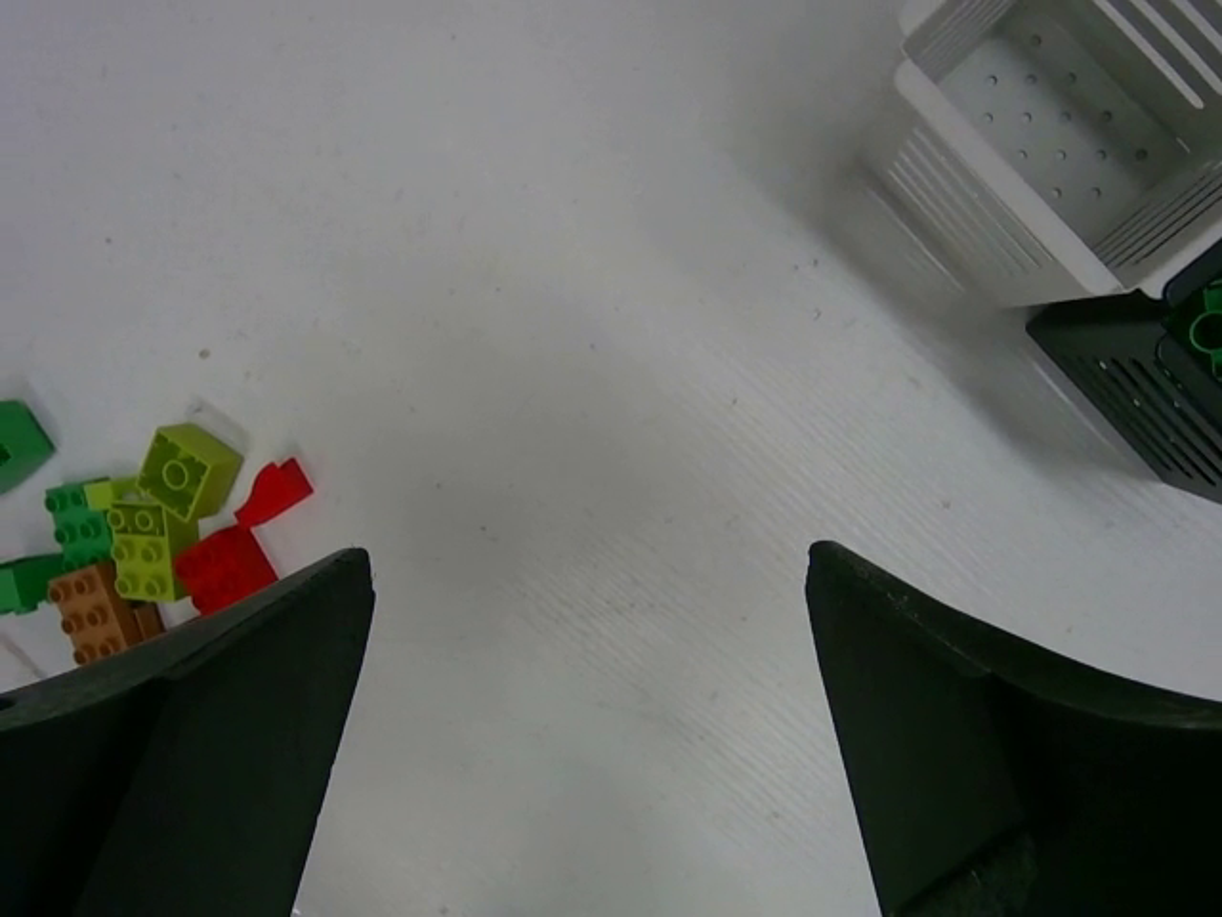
the green brick @ (188,472) grip opening = 38 mm
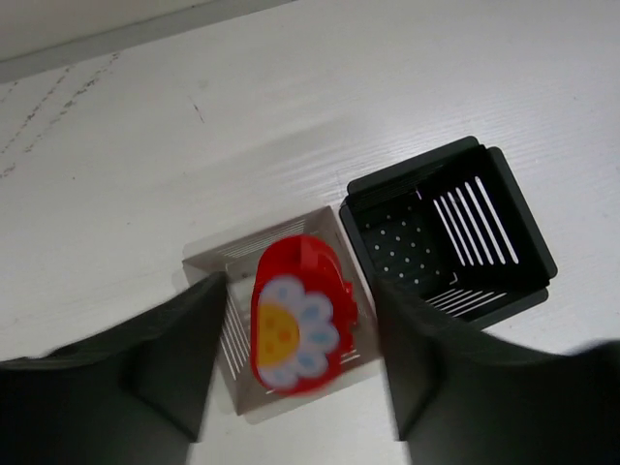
the black bin @ (440,223) grip opening = 85 mm
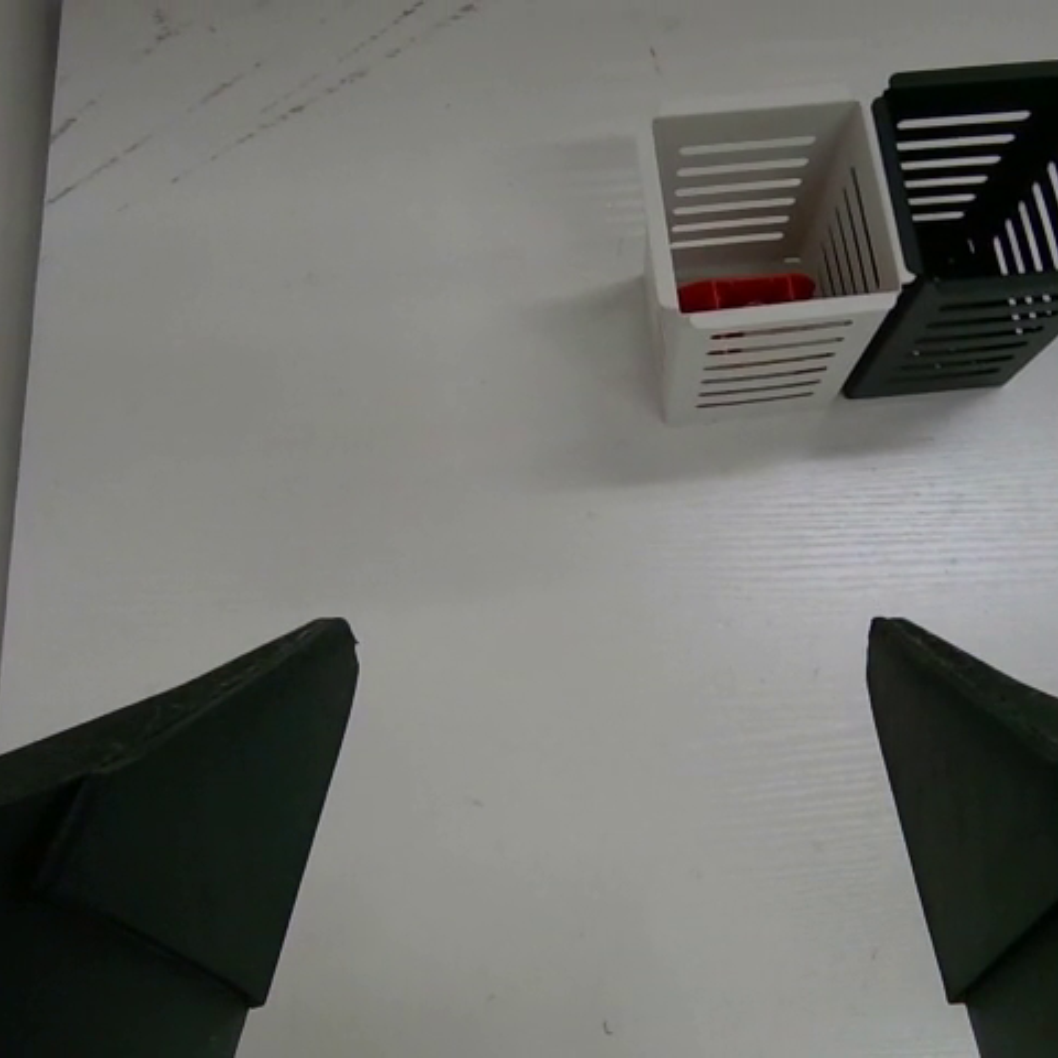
the white bin @ (761,186) grip opening = 84 mm
